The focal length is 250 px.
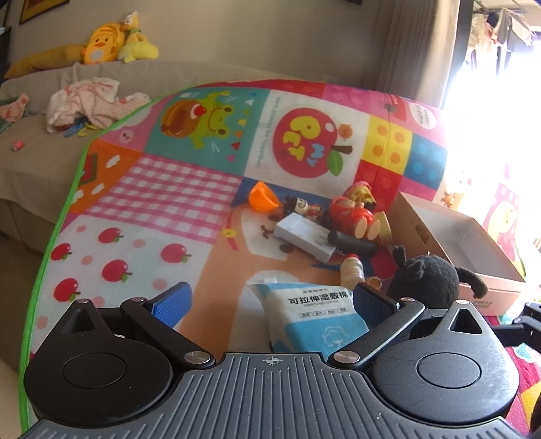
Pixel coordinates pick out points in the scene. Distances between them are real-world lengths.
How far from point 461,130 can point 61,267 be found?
0.765 m

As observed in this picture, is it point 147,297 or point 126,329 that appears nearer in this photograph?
point 126,329

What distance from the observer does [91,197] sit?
31.0 centimetres

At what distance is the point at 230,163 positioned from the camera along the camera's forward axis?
0.437 metres

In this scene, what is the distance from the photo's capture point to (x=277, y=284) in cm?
19.7

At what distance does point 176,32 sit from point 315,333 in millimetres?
1409

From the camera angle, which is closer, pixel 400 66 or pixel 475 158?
pixel 475 158

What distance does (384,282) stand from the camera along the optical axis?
0.284 metres

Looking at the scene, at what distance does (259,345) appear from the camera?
0.187 m

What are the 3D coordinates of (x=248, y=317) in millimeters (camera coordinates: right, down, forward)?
(-20, 83, 209)

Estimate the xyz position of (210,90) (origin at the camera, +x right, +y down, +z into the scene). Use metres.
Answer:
(-0.124, -0.271, 0.455)

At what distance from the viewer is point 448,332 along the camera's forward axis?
62 mm

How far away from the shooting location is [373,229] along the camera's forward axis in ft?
0.967

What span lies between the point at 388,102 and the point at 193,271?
49.8cm

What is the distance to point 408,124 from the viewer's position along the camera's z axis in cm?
43.8

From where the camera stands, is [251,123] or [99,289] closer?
[99,289]

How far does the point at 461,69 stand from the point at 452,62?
52 mm
